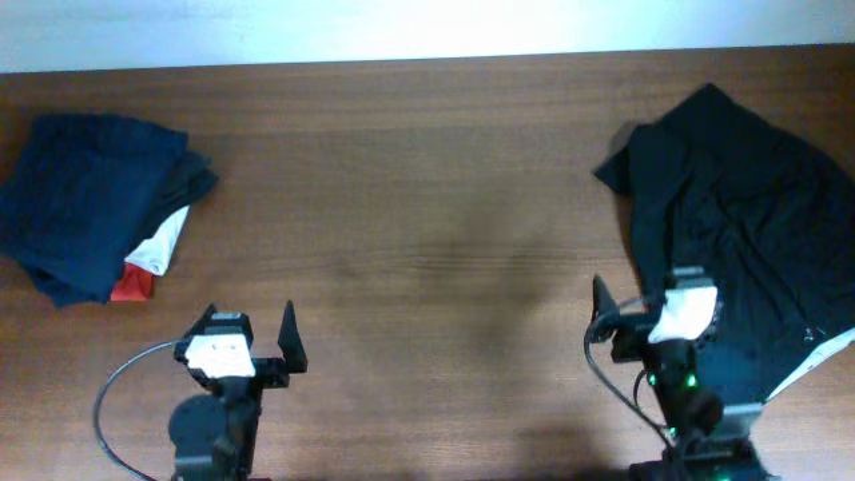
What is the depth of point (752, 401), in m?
0.54
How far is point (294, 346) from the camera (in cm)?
71.1
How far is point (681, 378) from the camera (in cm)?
59.0
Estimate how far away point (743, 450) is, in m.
0.60
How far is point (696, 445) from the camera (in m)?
0.58
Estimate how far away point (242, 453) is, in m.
0.65
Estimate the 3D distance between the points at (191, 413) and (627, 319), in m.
0.46
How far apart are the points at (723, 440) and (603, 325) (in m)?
0.16
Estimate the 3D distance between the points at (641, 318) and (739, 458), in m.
0.16
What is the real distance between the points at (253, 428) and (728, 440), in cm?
48.9
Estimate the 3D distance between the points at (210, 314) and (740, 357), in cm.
59.5
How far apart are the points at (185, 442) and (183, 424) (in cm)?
1.9
